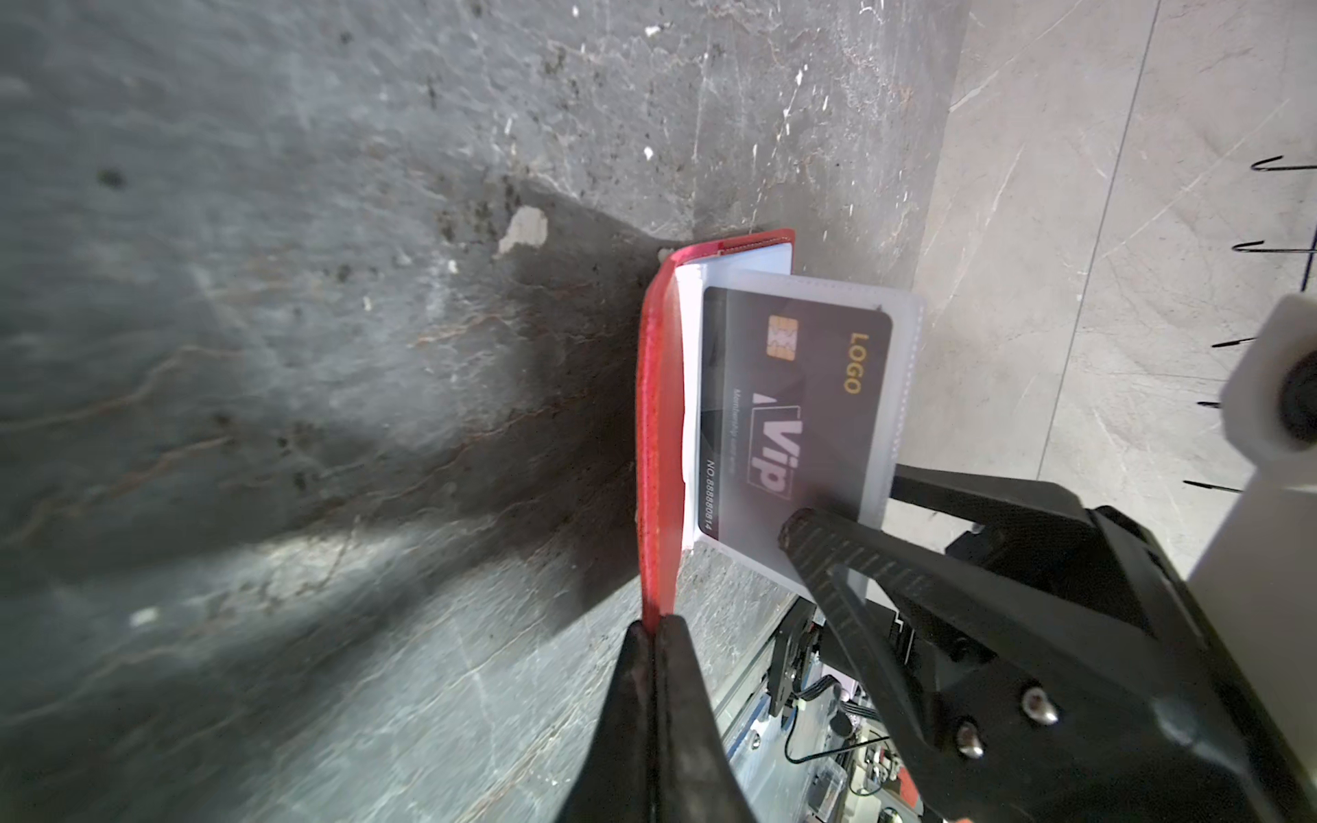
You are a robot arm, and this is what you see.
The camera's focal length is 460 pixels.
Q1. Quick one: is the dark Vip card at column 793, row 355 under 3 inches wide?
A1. Yes.

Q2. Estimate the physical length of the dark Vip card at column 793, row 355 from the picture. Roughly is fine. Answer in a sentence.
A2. At full length, the dark Vip card at column 793, row 355 measures close to 3 inches.

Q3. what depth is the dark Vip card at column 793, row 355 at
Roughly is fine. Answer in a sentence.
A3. The dark Vip card at column 793, row 355 is at a depth of 5 inches.

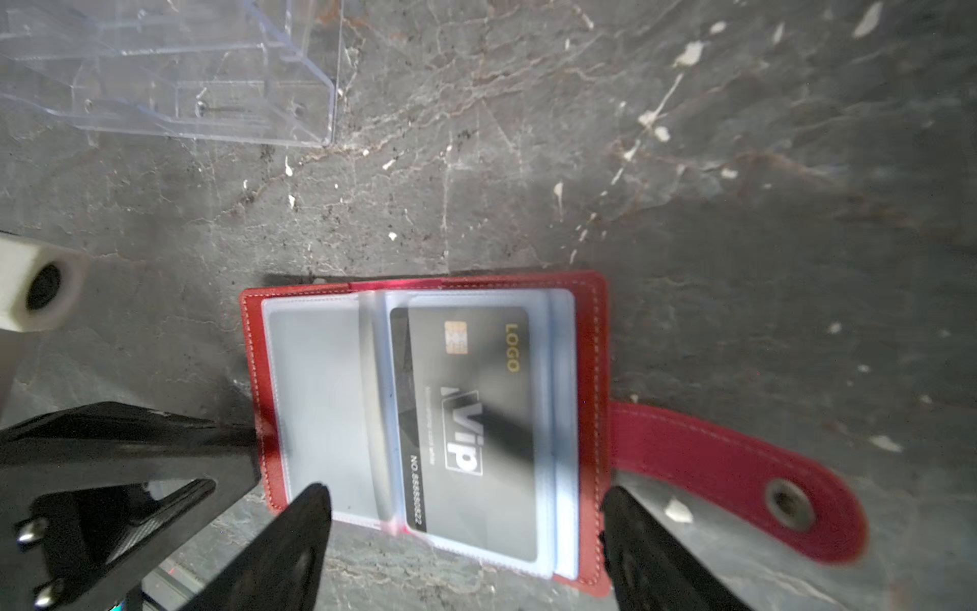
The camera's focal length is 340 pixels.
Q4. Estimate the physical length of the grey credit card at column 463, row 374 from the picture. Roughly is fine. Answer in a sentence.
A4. At full length, the grey credit card at column 463, row 374 measures close to 3 inches.

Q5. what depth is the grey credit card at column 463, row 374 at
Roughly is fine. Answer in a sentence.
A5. The grey credit card at column 463, row 374 is at a depth of 5 inches.

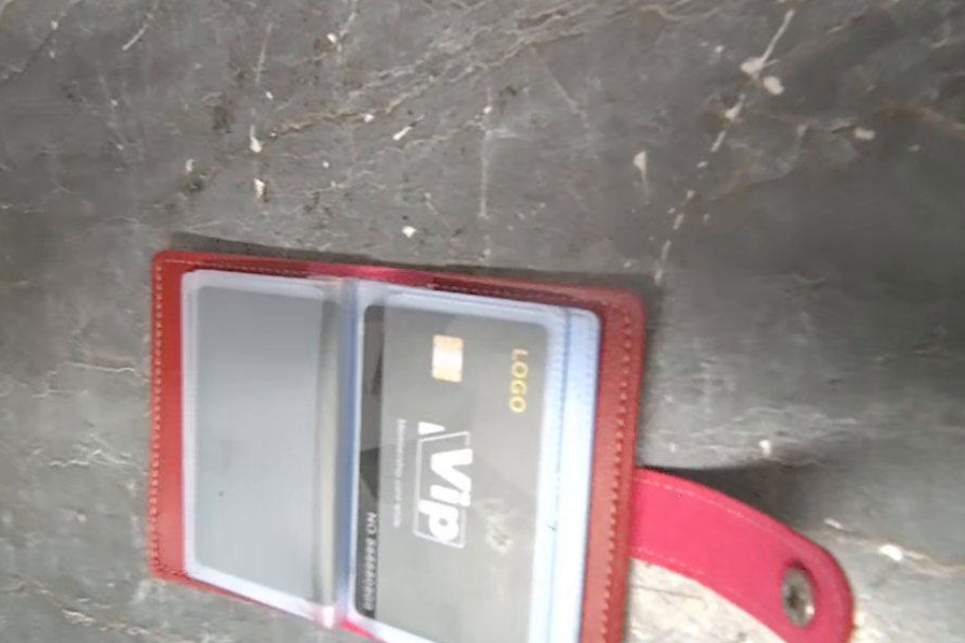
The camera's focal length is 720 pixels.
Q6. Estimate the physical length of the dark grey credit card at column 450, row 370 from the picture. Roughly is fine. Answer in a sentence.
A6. At full length, the dark grey credit card at column 450, row 370 measures close to 3 inches.

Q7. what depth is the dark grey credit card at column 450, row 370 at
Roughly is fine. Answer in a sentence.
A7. The dark grey credit card at column 450, row 370 is at a depth of 8 inches.

